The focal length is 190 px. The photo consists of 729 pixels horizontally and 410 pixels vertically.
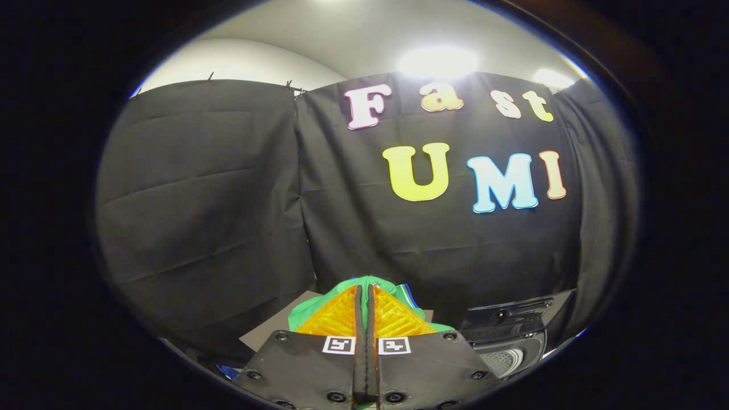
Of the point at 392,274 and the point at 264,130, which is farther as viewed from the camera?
the point at 392,274

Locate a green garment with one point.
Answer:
(308, 310)

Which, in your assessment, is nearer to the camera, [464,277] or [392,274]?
[464,277]

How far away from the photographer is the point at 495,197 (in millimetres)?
754

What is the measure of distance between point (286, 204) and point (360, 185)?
0.398 metres

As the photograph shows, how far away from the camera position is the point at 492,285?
787 millimetres

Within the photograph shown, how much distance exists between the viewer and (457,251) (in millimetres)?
847

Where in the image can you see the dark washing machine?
(512,333)

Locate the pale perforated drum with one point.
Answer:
(504,359)

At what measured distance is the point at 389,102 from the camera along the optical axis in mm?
839

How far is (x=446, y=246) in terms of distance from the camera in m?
0.867

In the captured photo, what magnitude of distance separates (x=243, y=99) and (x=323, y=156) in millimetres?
601

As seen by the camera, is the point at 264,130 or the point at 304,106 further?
the point at 304,106

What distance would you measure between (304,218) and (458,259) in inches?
33.50

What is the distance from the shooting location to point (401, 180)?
2.940 feet

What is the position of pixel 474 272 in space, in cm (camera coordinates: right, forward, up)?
(54.9, 82.1, -35.9)

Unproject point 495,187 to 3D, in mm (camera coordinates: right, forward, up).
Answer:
(607, 746, 139)

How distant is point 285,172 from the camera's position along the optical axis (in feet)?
2.875

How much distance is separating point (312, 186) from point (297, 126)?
1.397 ft

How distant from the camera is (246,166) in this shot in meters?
0.695
